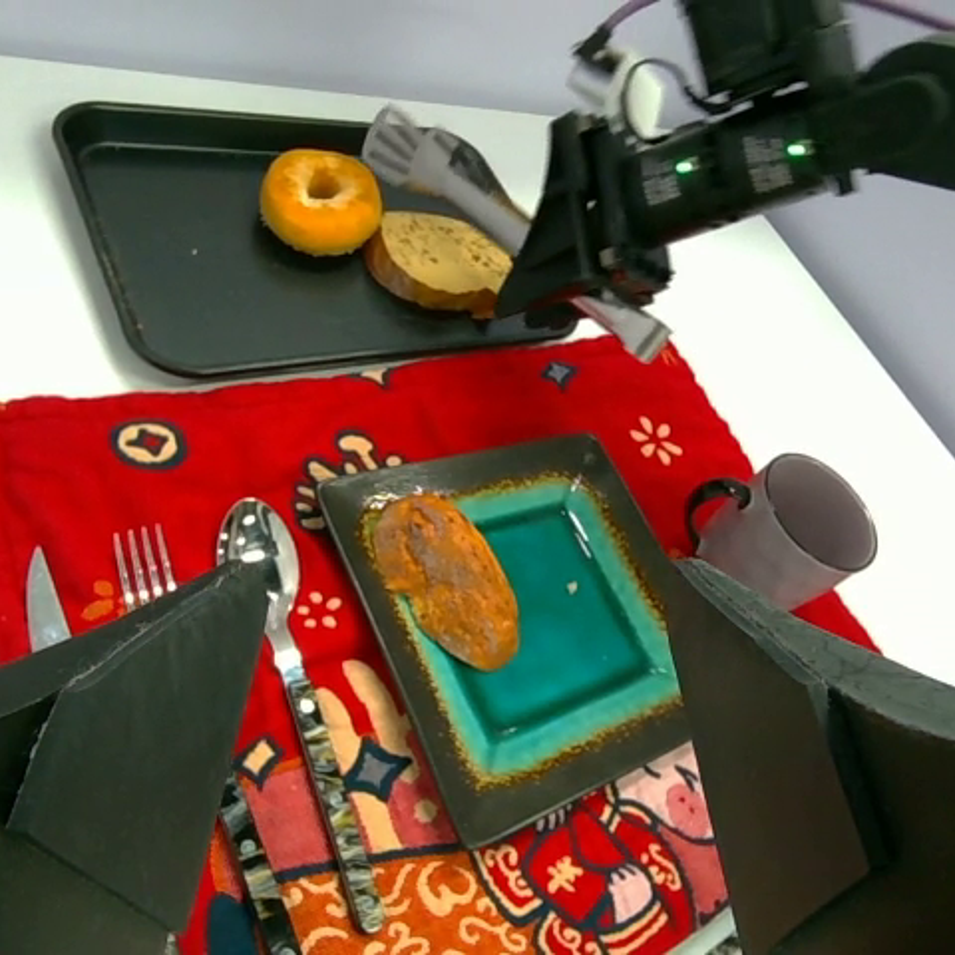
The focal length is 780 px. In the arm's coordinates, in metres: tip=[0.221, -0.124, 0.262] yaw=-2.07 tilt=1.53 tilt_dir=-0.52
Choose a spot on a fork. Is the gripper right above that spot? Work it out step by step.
Fork: pixel (148, 577)
Where the gripper would land: (253, 838)
Error right in the picture ≈ -0.069 m
Error up in the picture ≈ 0.112 m
Picture right, in the arm's axes = (cos(yaw), sin(yaw)) = (cos(-2.07), sin(-2.07)) = (-0.479, -0.878)
Picture up, in the arm's axes = (-sin(yaw), cos(yaw)) = (0.878, -0.479)
Move = error right × picture right + error up × picture up = -0.069 × (-0.479, -0.878) + 0.112 × (0.878, -0.479) = (0.131, 0.007) m
Goal = tip + move = (0.221, -0.124) + (0.131, 0.007) = (0.352, -0.117) m
Length of the move = √(0.131² + 0.007²) = 0.131 m
Lined up (within 0.02 m)? 0.131 ≥ 0.02, so no
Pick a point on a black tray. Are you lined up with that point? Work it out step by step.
Black tray: pixel (213, 299)
Where the gripper would land: (253, 838)
Error right in the picture ≈ -0.079 m
Error up in the picture ≈ 0.322 m
Picture right, in the arm's axes = (cos(yaw), sin(yaw)) = (cos(-2.07), sin(-2.07)) = (-0.479, -0.878)
Picture up, in the arm's axes = (-sin(yaw), cos(yaw)) = (0.878, -0.479)
Move = error right × picture right + error up × picture up = -0.079 × (-0.479, -0.878) + 0.322 × (0.878, -0.479) = (0.321, -0.085) m
Goal = tip + move = (0.221, -0.124) + (0.321, -0.085) = (0.542, -0.209) m
Length of the move = √(0.321² + (-0.085)²) = 0.332 m
Lined up (within 0.02 m)? 0.332 ≥ 0.02, so no
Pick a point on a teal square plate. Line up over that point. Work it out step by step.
Teal square plate: pixel (518, 737)
Where the gripper would land: (253, 838)
Error right in the picture ≈ 0.126 m
Error up in the picture ≈ 0.060 m
Picture right, in the arm's axes = (cos(yaw), sin(yaw)) = (cos(-2.07), sin(-2.07)) = (-0.479, -0.878)
Picture up, in the arm's axes = (-sin(yaw), cos(yaw)) = (0.878, -0.479)
Move = error right × picture right + error up × picture up = 0.126 × (-0.479, -0.878) + 0.060 × (0.878, -0.479) = (-0.008, -0.139) m
Goal = tip + move = (0.221, -0.124) + (-0.008, -0.139) = (0.213, -0.263) m
Length of the move = √((-0.008)² + (-0.139)²) = 0.139 m
Lined up before the move (within 0.02 m)? 0.139 ≥ 0.02, so no
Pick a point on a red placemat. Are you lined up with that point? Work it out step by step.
Red placemat: pixel (615, 874)
Where the gripper would land: (253, 838)
Error right in the picture ≈ 0.182 m
Error up in the picture ≈ -0.002 m
Picture right, in the arm's axes = (cos(yaw), sin(yaw)) = (cos(-2.07), sin(-2.07)) = (-0.479, -0.878)
Picture up, in the arm's axes = (-sin(yaw), cos(yaw)) = (0.878, -0.479)
Move = error right × picture right + error up × picture up = 0.182 × (-0.479, -0.878) + (-0.002) × (0.878, -0.479) = (-0.089, -0.159) m
Goal = tip + move = (0.221, -0.124) + (-0.089, -0.159) = (0.132, -0.283) m
Length of the move = √((-0.089)² + (-0.159)²) = 0.182 m
Lined up (within 0.02 m)? 0.182 ≥ 0.02, so no
